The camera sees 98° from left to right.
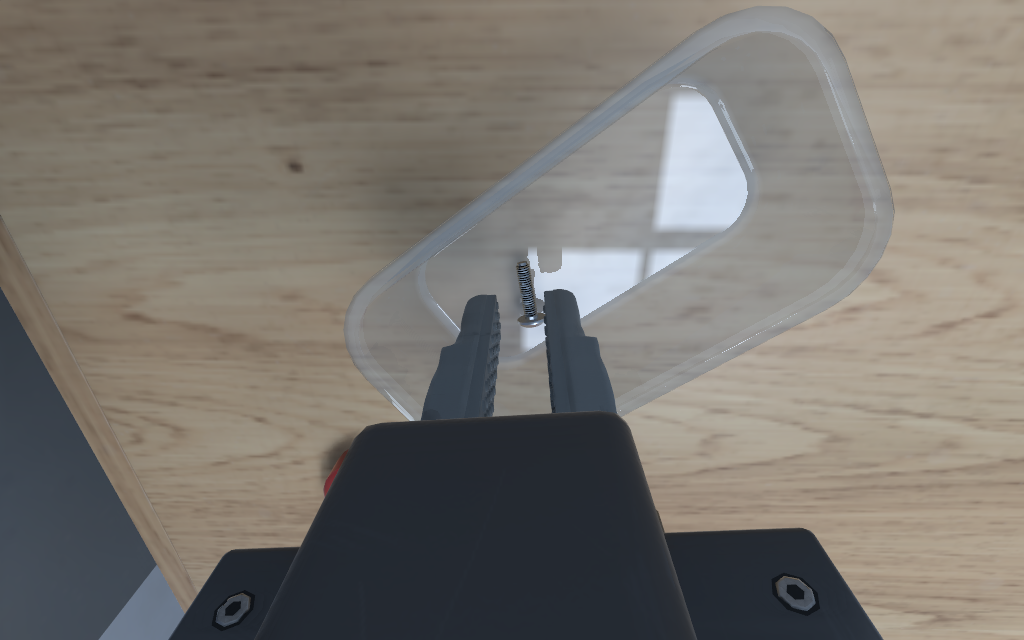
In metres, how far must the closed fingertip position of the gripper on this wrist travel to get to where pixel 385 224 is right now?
0.072

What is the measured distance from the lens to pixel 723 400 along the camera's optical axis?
0.227m

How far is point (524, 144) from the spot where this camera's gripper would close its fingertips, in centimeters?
6.6

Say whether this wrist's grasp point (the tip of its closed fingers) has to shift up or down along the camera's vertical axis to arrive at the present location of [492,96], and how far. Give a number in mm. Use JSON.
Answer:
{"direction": "up", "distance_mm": 81}

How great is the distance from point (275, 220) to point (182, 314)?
7.1 cm

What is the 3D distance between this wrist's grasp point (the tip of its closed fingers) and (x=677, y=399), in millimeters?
109

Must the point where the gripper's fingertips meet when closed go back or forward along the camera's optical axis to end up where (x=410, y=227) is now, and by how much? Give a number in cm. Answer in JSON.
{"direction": "forward", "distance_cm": 2.2}

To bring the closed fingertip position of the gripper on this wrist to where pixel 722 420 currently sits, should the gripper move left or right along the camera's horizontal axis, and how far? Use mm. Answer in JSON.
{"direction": "right", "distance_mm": 106}

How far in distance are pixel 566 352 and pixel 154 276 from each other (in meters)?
0.197

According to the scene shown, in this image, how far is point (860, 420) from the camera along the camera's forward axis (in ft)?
0.758

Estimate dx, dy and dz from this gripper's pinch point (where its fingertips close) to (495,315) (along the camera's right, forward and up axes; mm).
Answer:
(-9, -15, -1)

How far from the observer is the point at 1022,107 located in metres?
0.165

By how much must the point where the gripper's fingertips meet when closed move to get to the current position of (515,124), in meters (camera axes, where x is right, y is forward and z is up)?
(-0.002, 0.003, 0.072)

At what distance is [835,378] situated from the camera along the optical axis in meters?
0.220

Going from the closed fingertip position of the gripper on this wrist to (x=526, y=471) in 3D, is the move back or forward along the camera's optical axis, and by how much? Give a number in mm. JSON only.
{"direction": "back", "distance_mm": 126}

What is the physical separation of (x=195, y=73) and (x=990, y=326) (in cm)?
35.3

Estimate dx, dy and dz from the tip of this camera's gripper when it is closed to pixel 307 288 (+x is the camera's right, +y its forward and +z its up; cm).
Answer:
(-9.7, 3.5, 1.2)

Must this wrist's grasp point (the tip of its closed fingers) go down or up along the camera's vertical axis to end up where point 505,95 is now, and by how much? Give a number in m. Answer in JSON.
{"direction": "up", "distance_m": 0.081}

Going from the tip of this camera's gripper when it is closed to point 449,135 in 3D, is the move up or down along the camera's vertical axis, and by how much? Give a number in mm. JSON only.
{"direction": "up", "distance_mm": 69}

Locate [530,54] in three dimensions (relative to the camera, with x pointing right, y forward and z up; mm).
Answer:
(7, 161, 96)
